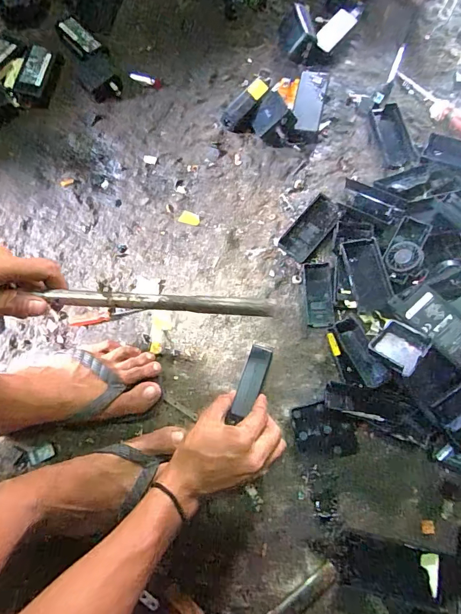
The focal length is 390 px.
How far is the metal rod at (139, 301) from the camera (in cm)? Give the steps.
Edges: (36, 295), (275, 306)
Physical span ~ 22.2 cm
Span in pixels = sqrt((275 - 36)**2 + (306 - 295)**2) = 239 px
Depth = focal length * physical span / span in pixels = 390 * 22.2 / 239 = 36.2 cm
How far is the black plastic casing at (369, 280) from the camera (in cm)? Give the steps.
Edges: (360, 239), (380, 313)
Physical span ~ 10.2 cm
Span in pixels = sqrt((380 - 360)**2 + (313 - 239)**2) = 77 px
Depth = focal length * physical span / span in pixels = 390 * 10.2 / 77 = 51.7 cm
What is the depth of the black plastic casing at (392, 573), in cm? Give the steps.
Edges: (341, 575), (443, 609)
Physical span ~ 12.4 cm
Span in pixels = sqrt((443 - 341)**2 + (609 - 575)**2) = 108 px
Depth = focal length * physical span / span in pixels = 390 * 12.4 / 108 = 44.8 cm
